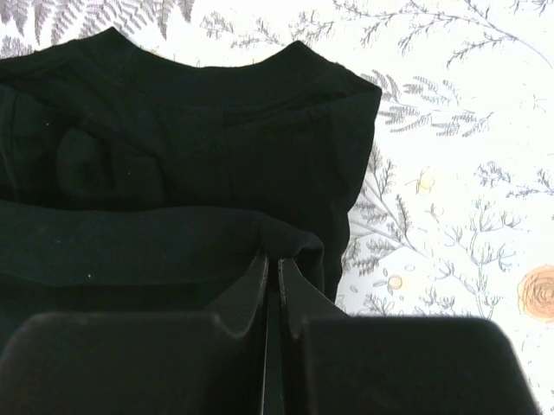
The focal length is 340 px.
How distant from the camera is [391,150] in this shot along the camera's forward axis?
0.216m

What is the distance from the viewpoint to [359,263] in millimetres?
227

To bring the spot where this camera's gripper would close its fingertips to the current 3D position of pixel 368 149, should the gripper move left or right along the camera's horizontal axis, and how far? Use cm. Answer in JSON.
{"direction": "right", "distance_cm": 5.7}

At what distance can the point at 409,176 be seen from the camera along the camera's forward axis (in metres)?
0.217

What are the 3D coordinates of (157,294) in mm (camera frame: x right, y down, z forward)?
(-70, 49, 199)

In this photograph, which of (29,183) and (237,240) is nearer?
(237,240)

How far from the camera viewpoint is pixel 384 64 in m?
0.210

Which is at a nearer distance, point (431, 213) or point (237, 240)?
point (237, 240)

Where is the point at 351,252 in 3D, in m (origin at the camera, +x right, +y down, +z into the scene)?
(0.050, 0.028, 0.227)

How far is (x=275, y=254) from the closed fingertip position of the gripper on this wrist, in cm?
0.1

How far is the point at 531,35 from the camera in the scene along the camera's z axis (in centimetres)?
19.9

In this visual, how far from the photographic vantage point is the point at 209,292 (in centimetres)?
19.6

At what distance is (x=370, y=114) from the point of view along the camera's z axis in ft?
0.681

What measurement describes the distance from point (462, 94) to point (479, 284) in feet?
0.400

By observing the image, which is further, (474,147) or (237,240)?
(474,147)

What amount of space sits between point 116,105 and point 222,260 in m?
0.133

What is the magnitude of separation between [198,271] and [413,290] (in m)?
0.142

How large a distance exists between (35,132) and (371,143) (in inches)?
8.60

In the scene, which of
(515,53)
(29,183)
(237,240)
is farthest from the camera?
(29,183)

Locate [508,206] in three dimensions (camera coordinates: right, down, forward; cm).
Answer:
(14.6, -0.3, 21.2)

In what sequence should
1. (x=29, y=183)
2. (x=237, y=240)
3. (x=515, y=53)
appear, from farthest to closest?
(x=29, y=183), (x=515, y=53), (x=237, y=240)

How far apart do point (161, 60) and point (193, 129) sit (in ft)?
0.170

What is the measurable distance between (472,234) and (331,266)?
94 millimetres

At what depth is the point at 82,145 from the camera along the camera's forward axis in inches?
8.67

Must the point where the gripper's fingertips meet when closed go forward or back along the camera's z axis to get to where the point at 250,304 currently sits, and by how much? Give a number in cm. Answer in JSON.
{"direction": "back", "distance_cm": 6.4}

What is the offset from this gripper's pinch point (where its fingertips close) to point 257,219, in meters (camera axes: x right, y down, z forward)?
(-0.008, -0.015, 0.014)

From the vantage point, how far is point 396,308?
0.228m
